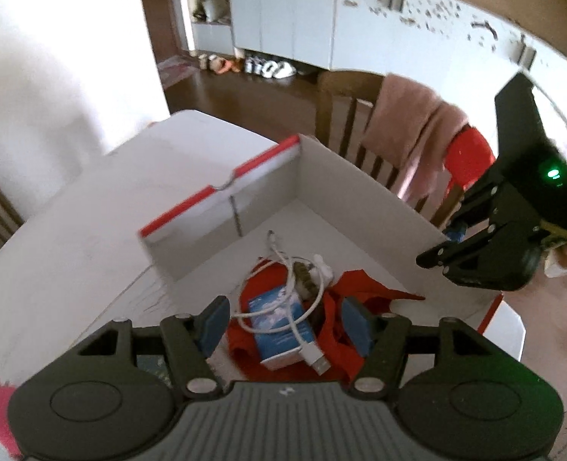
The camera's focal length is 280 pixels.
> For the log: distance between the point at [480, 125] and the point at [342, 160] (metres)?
1.717 m.
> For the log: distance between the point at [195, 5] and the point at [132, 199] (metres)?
2.874 m.
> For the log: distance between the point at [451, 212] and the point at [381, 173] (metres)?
0.235 m.
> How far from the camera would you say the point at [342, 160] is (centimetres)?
28.8 cm.
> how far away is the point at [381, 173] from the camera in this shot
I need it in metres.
0.772 m.
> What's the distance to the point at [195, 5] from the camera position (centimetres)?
210.7 cm.
